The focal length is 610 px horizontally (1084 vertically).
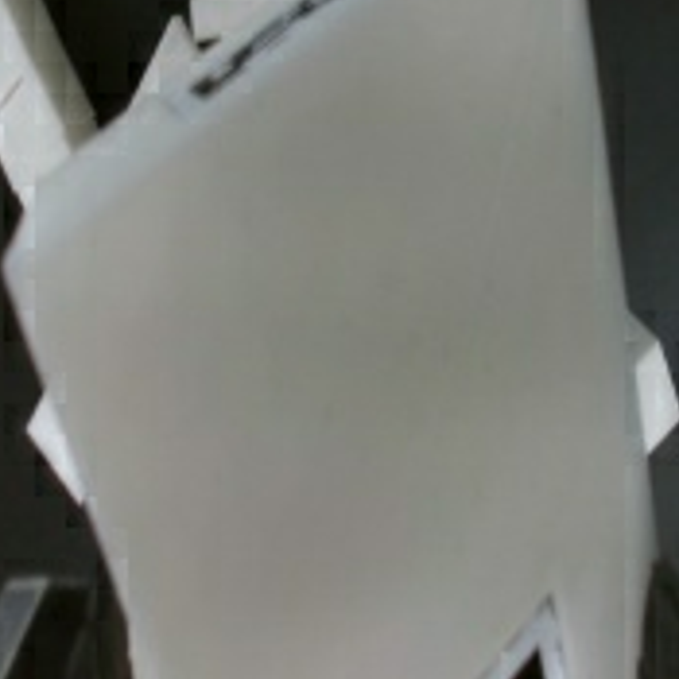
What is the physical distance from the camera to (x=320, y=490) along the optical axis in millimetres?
70

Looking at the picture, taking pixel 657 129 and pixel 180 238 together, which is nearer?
pixel 180 238

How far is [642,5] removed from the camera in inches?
9.12

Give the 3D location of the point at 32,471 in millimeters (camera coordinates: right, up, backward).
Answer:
(-126, -30, -256)

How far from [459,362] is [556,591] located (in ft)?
0.074

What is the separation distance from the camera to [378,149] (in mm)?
65

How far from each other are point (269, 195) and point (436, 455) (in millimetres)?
26

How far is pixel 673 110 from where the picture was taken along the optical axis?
23.9cm

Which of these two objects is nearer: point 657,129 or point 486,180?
point 486,180

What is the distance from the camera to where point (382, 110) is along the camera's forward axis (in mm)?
65

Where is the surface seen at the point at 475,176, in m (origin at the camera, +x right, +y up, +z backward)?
(0.015, 0.010, -0.068)

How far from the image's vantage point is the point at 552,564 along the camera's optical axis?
0.077 metres

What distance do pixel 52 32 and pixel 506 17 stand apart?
205 mm

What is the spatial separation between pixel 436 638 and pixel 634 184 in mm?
206

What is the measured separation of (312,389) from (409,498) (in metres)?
0.014

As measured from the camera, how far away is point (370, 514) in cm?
7.1

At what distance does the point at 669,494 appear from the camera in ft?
0.872

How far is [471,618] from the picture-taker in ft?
0.247

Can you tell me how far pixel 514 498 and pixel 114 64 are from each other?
202 mm

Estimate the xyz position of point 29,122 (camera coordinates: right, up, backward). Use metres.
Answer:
(-0.104, 0.041, -0.207)

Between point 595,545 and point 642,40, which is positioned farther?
point 642,40
